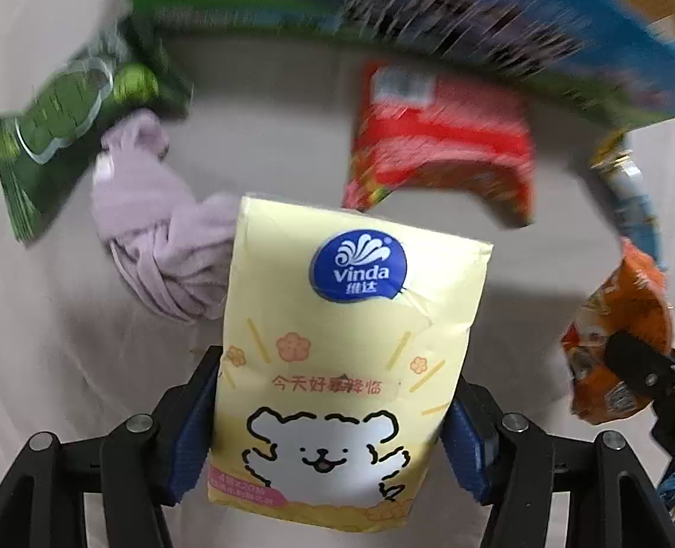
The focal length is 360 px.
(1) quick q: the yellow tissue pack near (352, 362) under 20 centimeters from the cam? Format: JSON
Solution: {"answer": true}
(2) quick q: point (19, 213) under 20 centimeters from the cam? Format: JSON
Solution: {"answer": true}
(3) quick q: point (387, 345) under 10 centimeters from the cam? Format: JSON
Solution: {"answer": true}
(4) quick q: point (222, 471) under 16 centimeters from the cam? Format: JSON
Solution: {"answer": true}
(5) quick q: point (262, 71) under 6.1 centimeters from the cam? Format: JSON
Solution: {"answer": false}
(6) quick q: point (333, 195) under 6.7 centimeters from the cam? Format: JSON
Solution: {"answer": false}
